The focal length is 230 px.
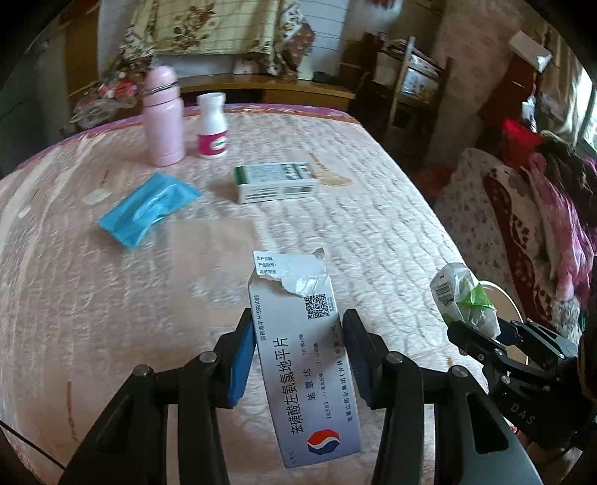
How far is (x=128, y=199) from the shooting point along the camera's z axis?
8.63 inches

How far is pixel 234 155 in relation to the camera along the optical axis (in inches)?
13.99

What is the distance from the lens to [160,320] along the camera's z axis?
174mm

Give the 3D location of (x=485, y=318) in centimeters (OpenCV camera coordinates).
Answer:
(14.4, 4.8, 12.7)

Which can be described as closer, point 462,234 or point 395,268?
point 395,268

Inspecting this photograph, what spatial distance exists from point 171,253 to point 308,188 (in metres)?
0.188

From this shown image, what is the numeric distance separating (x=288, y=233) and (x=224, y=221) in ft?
0.256

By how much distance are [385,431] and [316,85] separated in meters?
1.525

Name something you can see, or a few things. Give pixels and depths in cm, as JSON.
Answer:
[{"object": "crumpled wrapper", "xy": [460, 294], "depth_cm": 14.1}, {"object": "torn medicine box", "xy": [302, 354], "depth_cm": 10.1}, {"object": "blue packet", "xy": [147, 208], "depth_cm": 22.1}, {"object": "white carton", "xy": [276, 183], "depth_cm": 27.0}]

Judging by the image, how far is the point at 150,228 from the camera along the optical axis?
23.4 centimetres

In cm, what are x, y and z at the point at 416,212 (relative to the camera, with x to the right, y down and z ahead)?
(19.2, -7.1, 33.3)

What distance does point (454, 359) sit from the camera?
7.39 inches

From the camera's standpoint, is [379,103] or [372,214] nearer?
[372,214]

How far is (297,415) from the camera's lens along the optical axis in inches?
3.47

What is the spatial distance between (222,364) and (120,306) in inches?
7.01

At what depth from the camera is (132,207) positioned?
0.212 m

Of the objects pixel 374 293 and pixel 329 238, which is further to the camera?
pixel 329 238

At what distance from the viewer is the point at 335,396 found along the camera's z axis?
96 millimetres
